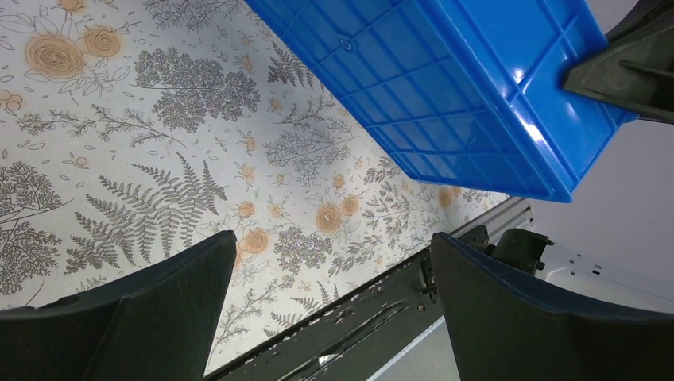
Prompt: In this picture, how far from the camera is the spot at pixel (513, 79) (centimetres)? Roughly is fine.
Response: Depth: 19 cm.

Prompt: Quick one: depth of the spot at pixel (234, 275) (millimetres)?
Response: Somewhere near 379 mm.

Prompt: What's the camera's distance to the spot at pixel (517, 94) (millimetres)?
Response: It's 193 mm away.

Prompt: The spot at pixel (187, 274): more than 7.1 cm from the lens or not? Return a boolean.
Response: true

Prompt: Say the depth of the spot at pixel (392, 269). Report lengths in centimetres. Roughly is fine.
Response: Depth: 53 cm.

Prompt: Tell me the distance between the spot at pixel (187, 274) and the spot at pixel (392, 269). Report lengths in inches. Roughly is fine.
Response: The distance is about 18 in.

